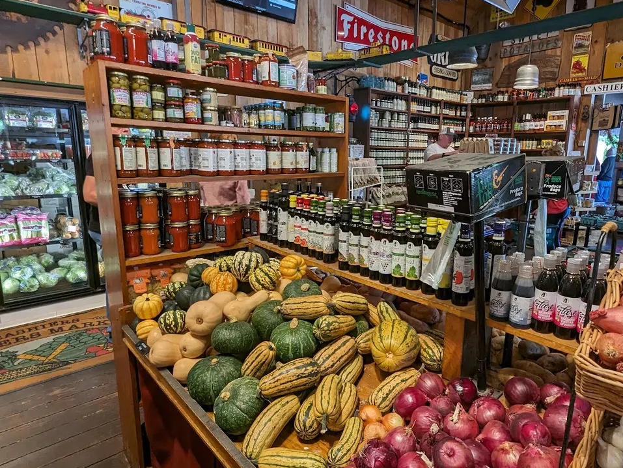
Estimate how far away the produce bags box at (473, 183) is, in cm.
106.8
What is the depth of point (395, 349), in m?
1.504
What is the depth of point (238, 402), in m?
1.272
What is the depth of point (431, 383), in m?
1.346
